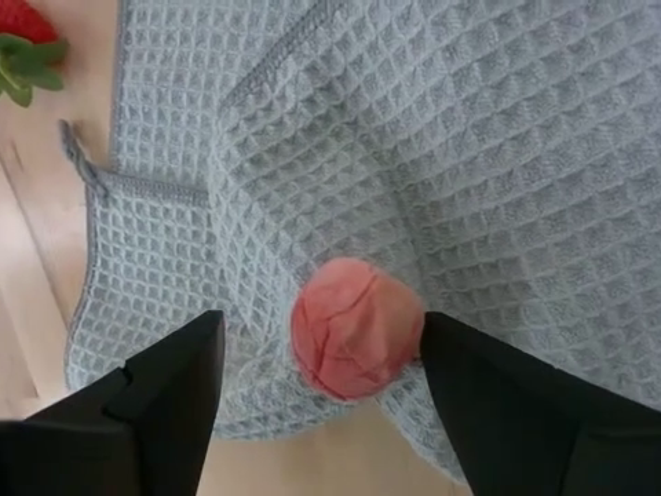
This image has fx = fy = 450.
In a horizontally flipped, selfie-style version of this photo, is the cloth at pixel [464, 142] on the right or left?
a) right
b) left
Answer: b
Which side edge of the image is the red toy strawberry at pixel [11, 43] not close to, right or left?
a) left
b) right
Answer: b
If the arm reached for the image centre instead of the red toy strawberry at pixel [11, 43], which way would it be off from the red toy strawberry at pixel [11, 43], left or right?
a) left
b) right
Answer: b
